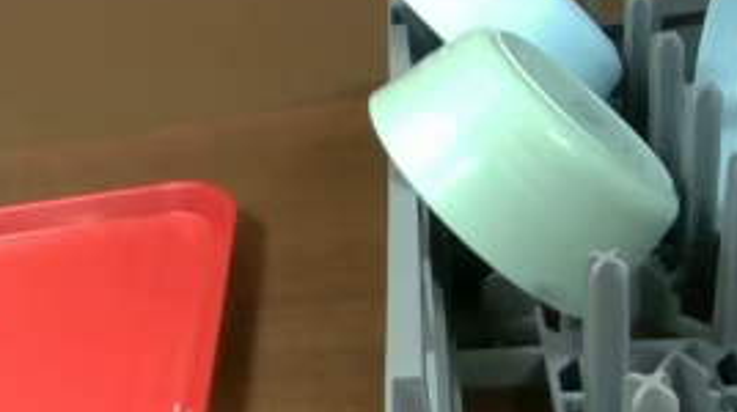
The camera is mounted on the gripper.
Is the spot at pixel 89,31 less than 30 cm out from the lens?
no
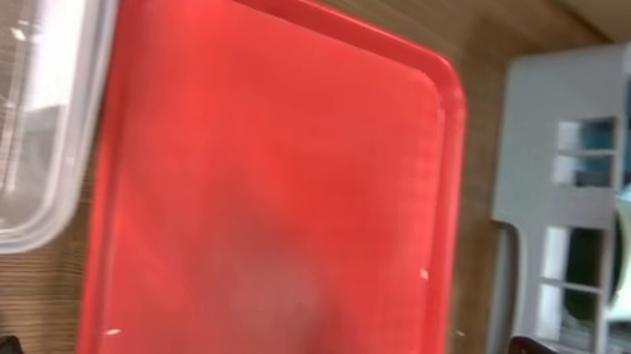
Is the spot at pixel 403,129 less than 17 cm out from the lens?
no
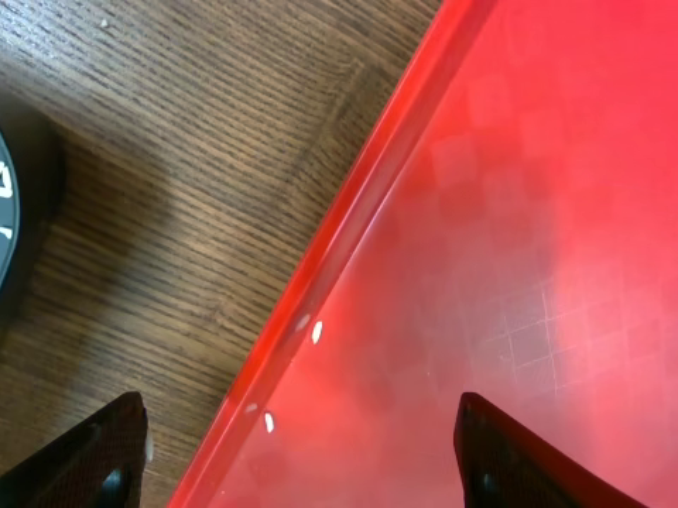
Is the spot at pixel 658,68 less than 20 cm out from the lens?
yes
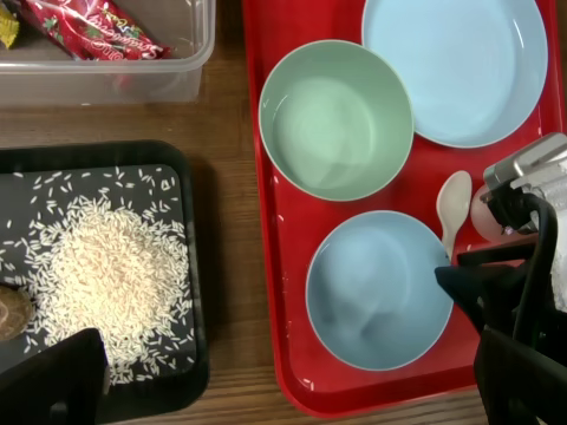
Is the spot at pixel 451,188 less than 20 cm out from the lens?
no
